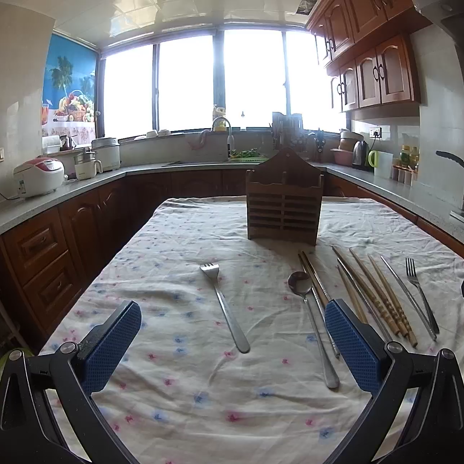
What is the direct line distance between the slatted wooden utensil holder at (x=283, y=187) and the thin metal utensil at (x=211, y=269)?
19.7 cm

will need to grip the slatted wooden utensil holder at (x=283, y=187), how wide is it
14.2 cm

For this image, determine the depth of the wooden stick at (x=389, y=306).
23.2 cm

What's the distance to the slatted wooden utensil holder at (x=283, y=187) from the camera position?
39.3 cm

